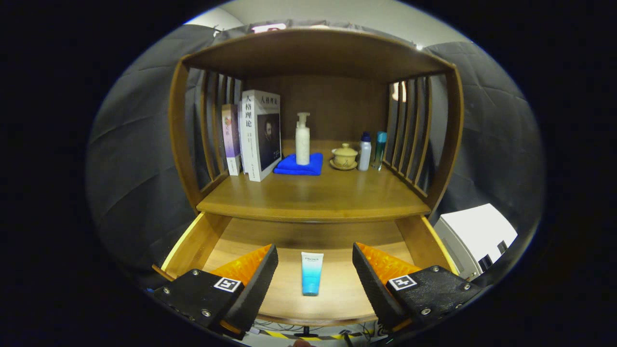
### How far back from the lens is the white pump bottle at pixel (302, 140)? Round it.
Depth: 17 inches.

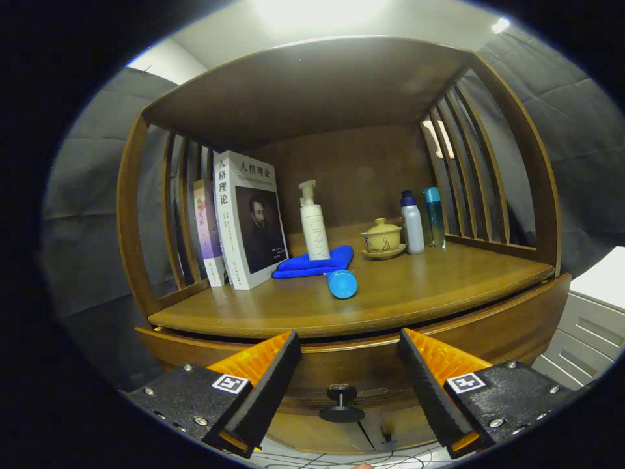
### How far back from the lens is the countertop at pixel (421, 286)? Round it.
Depth: 8 inches.

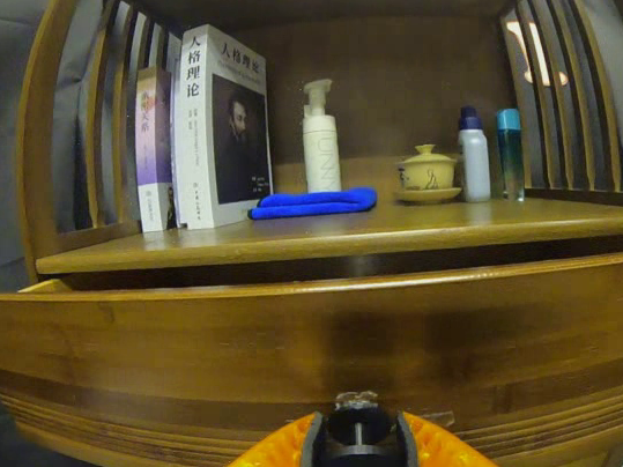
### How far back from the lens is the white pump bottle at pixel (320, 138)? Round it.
Depth: 18 inches.

